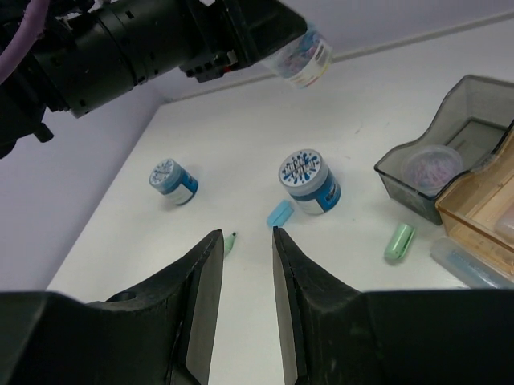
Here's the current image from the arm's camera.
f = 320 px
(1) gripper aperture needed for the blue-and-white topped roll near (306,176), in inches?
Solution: ~2.3 in
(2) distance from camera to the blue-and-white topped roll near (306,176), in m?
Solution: ~0.395 m
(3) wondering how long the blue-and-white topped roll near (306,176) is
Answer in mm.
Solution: ~90 mm
